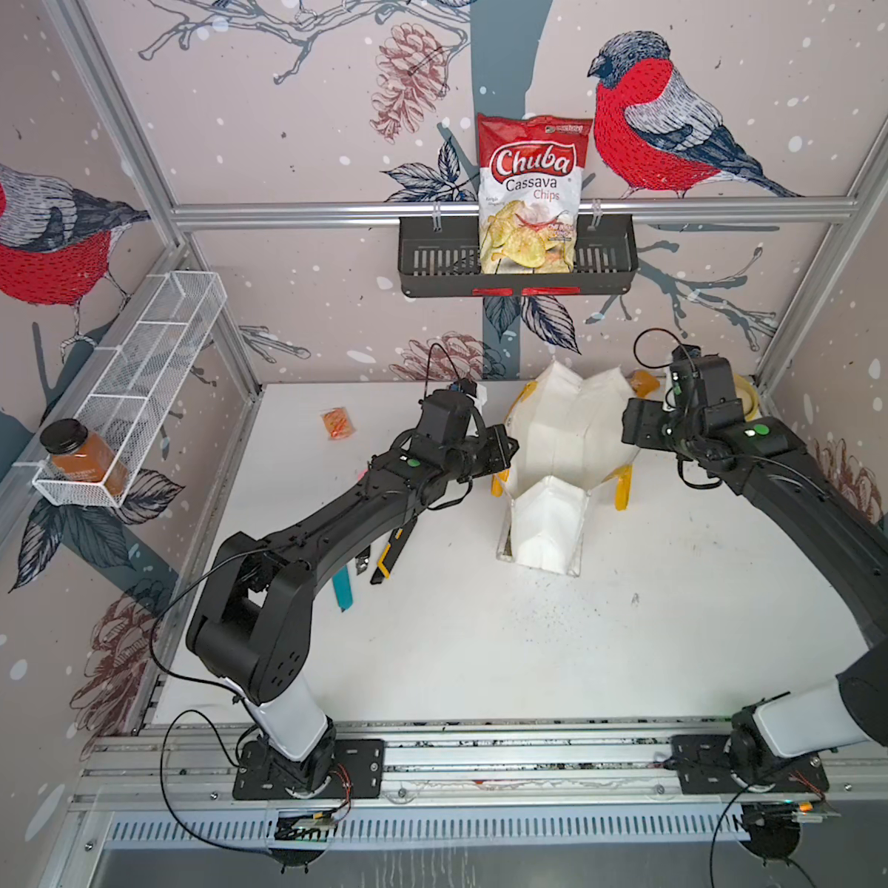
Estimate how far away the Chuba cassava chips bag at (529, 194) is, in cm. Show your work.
Opposite edges: (478, 194), (580, 194)
Real span ≈ 16.6 cm
Span in the image = 580 - 478 = 102 px
Focal length ≈ 540 px
Distance = focal length × real span / span in the image = 540 × 16.6 / 102 = 87.9 cm
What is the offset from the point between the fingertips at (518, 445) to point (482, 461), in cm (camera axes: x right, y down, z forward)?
-5.8, 1.8, -10.6
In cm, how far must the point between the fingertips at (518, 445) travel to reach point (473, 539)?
21.9
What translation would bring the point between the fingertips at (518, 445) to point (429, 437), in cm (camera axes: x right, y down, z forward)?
-12.5, -1.7, -18.7
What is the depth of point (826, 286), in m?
1.047
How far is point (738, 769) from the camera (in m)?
0.714
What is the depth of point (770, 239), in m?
1.039
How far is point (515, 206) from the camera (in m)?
0.867
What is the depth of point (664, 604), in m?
0.900
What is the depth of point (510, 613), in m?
0.893
